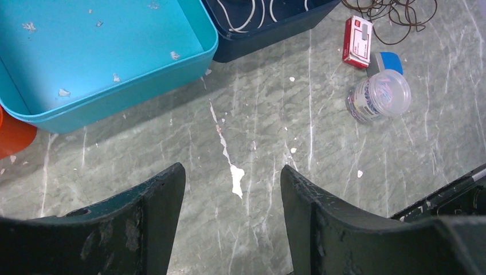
Which way, left or right, should the navy tray located at (297, 20) be dragged across the image to reach the blue lid located at (392, 63)?
right
Moving the orange tray located at (17, 132) horizontally to reach the navy tray located at (297, 20): right or left?
right
Is the orange tray located at (17, 132) a place that the blue lid located at (392, 63) reaches by moving closer to the camera or farther from the camera?
closer
If the orange tray located at (17, 132) is your reference, is the blue lid located at (392, 63) up or down in this image?
up
